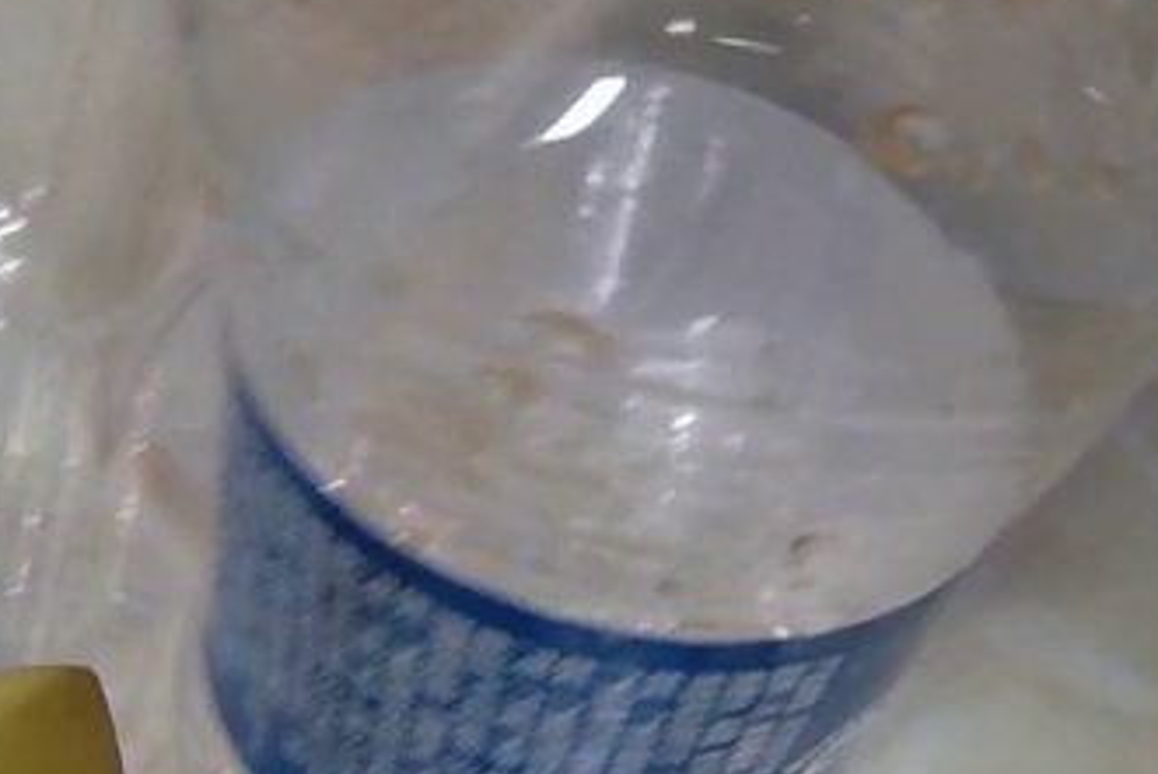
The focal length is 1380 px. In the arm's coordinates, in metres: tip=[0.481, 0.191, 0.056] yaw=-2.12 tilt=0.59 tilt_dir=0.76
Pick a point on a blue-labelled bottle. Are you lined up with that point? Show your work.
Blue-labelled bottle: pixel (599, 551)
Spot straight below the gripper: (713, 734)
Error right in the image ≈ 0.000 m
Error up in the image ≈ 0.021 m
Image right, in the arm's axes = (cos(yaw), sin(yaw)) = (cos(-2.12), sin(-2.12)) = (-0.522, -0.853)
Image up, in the arm's axes = (-sin(yaw), cos(yaw)) = (0.853, -0.522)
Move = error right × image right + error up × image up = 0.000 × (-0.522, -0.853) + 0.021 × (0.853, -0.522) = (0.018, -0.011) m
Goal = tip + move = (0.481, 0.191) + (0.018, -0.011) = (0.499, 0.180) m
Length of the move = √(0.018² + (-0.011)²) = 0.021 m
Lined up (within 0.02 m)? 0.021 ≥ 0.02, so no
